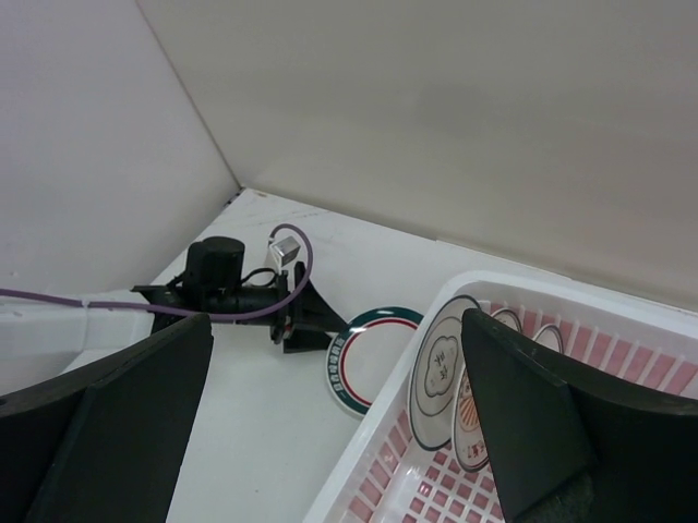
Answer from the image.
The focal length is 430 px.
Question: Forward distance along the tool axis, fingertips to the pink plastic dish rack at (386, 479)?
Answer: 43 millimetres

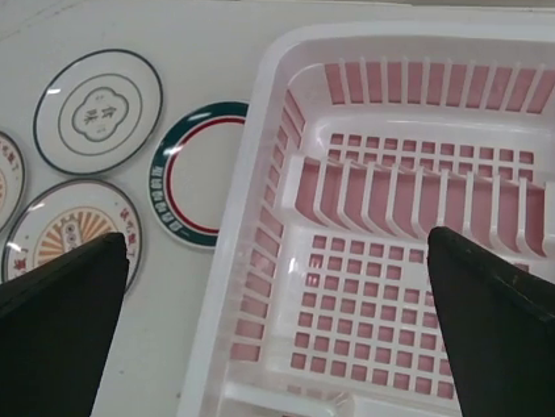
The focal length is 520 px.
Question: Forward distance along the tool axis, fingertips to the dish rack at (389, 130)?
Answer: 321 millimetres

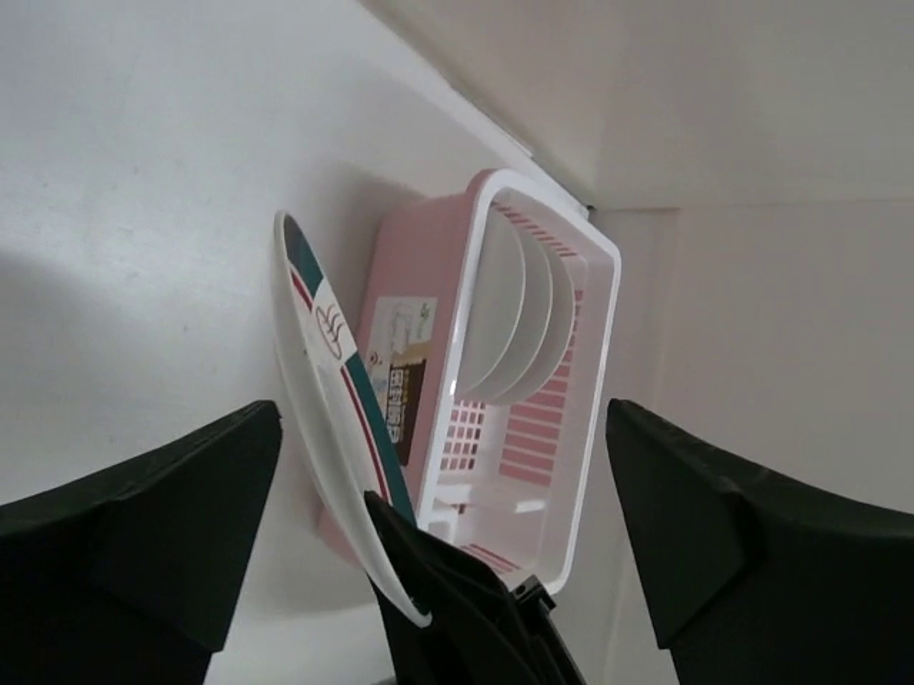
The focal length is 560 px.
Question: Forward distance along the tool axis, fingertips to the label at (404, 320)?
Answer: 261 millimetres

